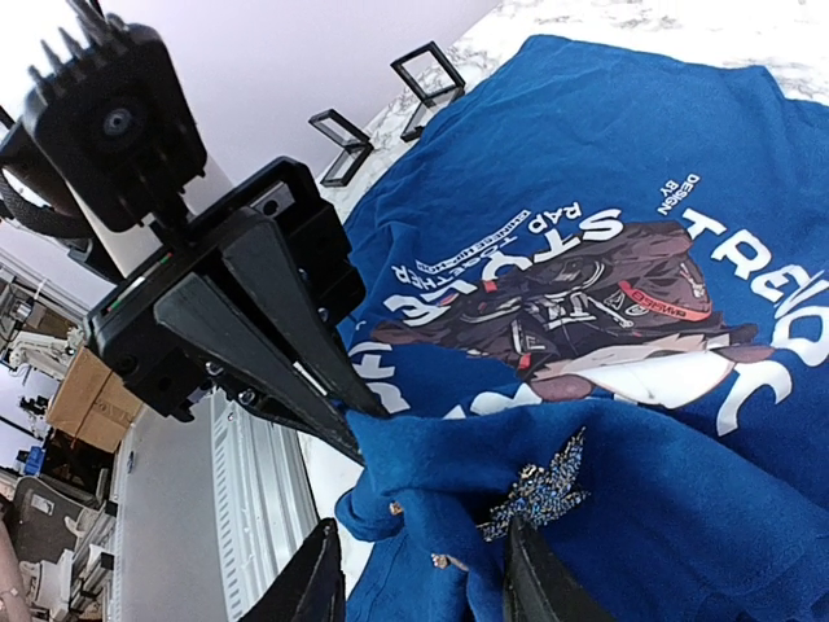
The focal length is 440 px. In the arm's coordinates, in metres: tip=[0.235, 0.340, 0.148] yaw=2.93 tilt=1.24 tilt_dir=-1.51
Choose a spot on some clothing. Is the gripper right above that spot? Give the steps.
Clothing: at (622, 130)
Spot straight below the gripper: (421, 537)
Offset right in the picture ≈ 0.103 m
Offset up in the picture ≈ 0.256 m
Picture right, in the arm's axes = (cos(yaw), sin(yaw)) = (cos(2.93), sin(2.93)) = (-0.978, 0.210)
Picture up, in the arm's axes = (-sin(yaw), cos(yaw)) = (-0.210, -0.978)
Move = offset right × picture right + offset up × picture up = 0.103 × (-0.978, 0.210) + 0.256 × (-0.210, -0.978) = (-0.154, -0.229) m
Goal = tip + move = (0.235, 0.340) + (-0.154, -0.229) = (0.081, 0.111) m
Length of the move = √((-0.154)² + (-0.229)²) = 0.276 m
Lined up (within 0.02 m)? 0.276 ≥ 0.02, so no
